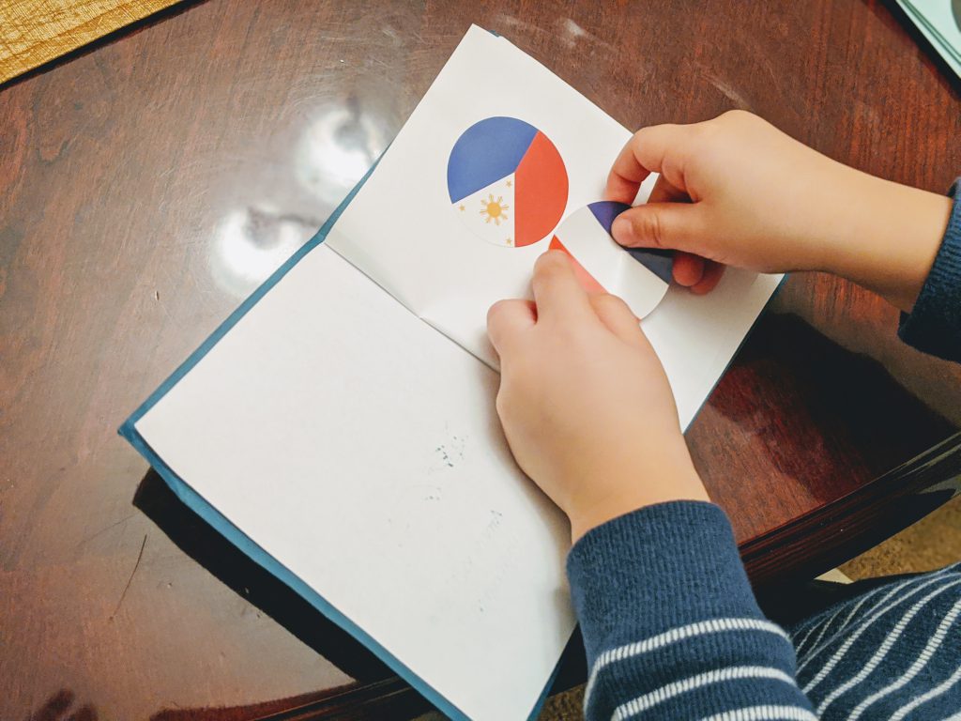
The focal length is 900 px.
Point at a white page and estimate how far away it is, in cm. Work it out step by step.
Location: (489, 272)
Opposite edges: (393, 145), (735, 349)
Size in the image = √((735 − 393)² + (349 − 145)²) = 398 px
Real size ≈ 13.9 cm
Depth = focal length × real size / size in the image = 900 × 13.9 / 398 = 31.4 cm
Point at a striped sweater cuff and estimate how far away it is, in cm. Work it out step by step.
Location: (657, 574)
Opposite edges: (572, 597), (736, 553)
Size in the image = √((736 − 572)² + (597 − 553)²) = 170 px
Real size ≈ 5.1 cm
Depth = focal length × real size / size in the image = 900 × 5.1 / 170 = 27.0 cm
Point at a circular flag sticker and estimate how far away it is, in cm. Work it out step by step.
Location: (507, 182)
Opposite edges: (478, 122), (536, 241)
Size in the image = √((536 − 478)² + (241 − 122)²) = 132 px
Real size ≈ 4.7 cm
Depth = focal length × real size / size in the image = 900 × 4.7 / 132 = 32.0 cm
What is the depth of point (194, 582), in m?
0.276
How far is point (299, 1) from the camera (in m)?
0.328
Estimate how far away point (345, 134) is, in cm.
32.1
